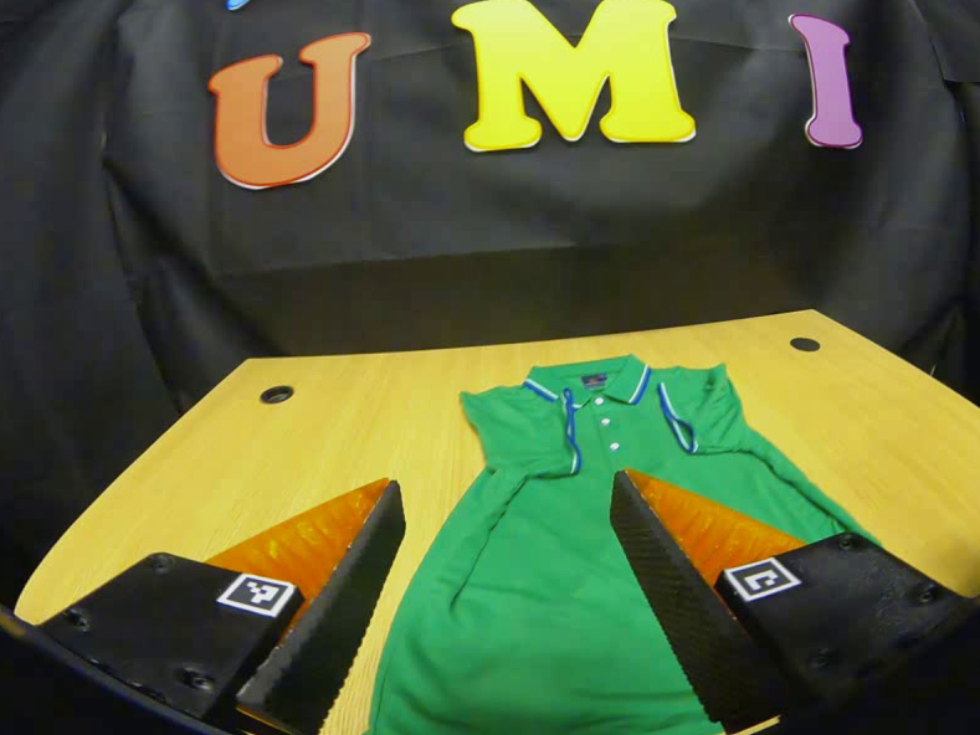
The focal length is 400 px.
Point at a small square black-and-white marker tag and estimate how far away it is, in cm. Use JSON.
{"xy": [759, 579], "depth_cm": 5.5}
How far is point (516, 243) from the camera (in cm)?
58.9
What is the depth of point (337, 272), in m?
0.586
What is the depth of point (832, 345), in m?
0.535
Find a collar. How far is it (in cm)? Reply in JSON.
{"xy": [626, 370], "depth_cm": 54.3}
